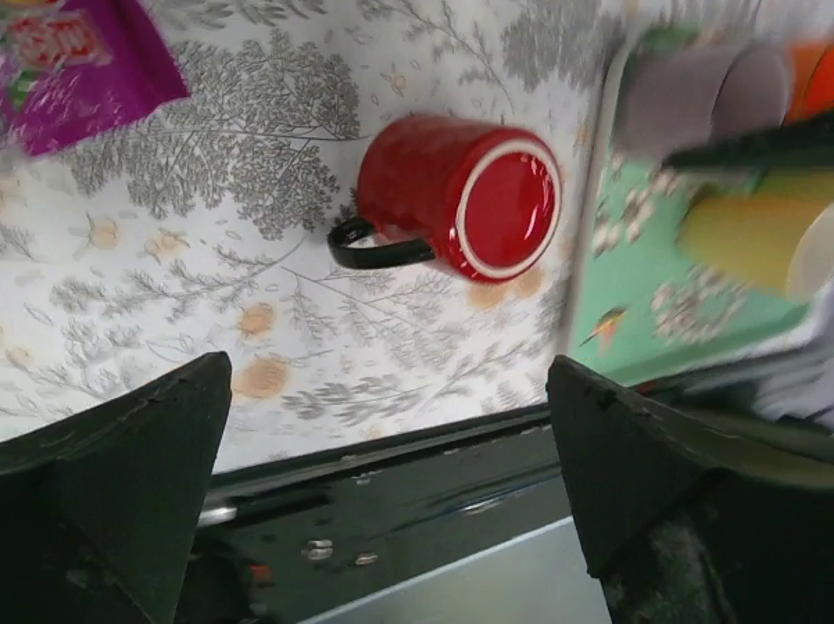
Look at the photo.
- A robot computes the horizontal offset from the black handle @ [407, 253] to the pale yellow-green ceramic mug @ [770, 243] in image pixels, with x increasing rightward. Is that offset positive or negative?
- Positive
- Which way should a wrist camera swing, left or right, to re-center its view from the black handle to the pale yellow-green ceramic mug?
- Right
